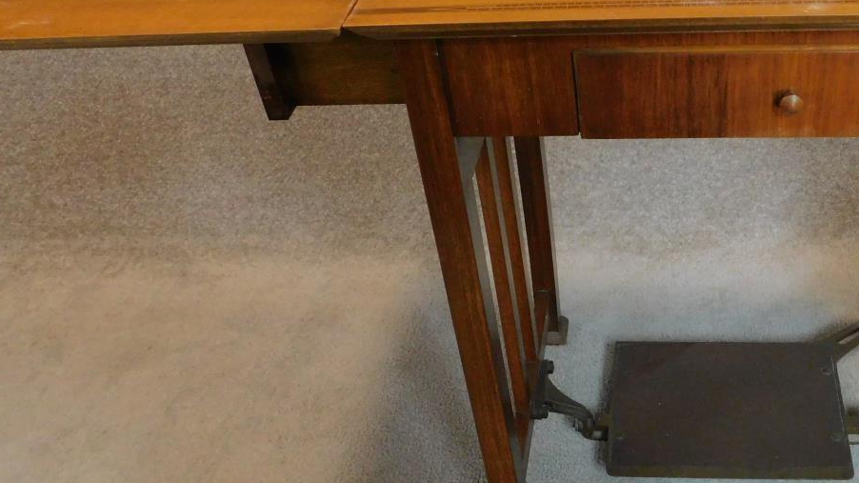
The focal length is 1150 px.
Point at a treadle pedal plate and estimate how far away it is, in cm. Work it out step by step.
Position in the image: (728, 411)
Opposite edges: (610, 405), (845, 419)
Apparent size = sqrt((845 - 610)^2 + (419 - 405)^2) = 235 px
Physical size ≈ 32.6 cm
Distance = focal length * physical size / apparent size = 1150 * 32.6 / 235 = 159.5 cm
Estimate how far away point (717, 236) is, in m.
1.95
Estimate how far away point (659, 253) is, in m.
1.96
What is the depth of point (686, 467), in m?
1.52
